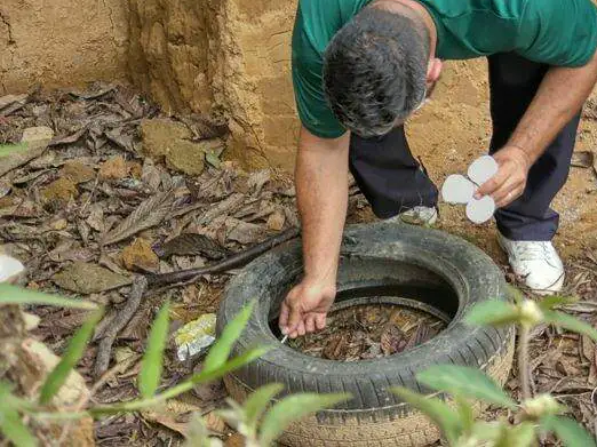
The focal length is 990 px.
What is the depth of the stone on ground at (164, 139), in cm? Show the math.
Edges: (140, 135), (191, 135)
Physical size ≈ 21.3 cm
Size in the image = 191 - 140 = 51 px
Depth = focal length · physical size / size in the image = 990 · 21.3 / 51 = 413.5 cm
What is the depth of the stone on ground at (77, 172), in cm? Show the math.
Edges: (60, 171), (95, 171)
Physical size ≈ 14.2 cm
Size in the image = 95 - 60 = 35 px
Depth = focal length · physical size / size in the image = 990 · 14.2 / 35 = 401.7 cm
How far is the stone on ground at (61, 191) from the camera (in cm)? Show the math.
Edges: (40, 191), (77, 191)
Physical size ≈ 14.9 cm
Size in the image = 77 - 40 = 37 px
Depth = focal length · physical size / size in the image = 990 · 14.9 / 37 = 398.7 cm
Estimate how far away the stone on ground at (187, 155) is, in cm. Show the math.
Edges: (164, 157), (205, 157)
Physical size ≈ 16.6 cm
Size in the image = 205 - 164 = 41 px
Depth = focal length · physical size / size in the image = 990 · 16.6 / 41 = 400.8 cm
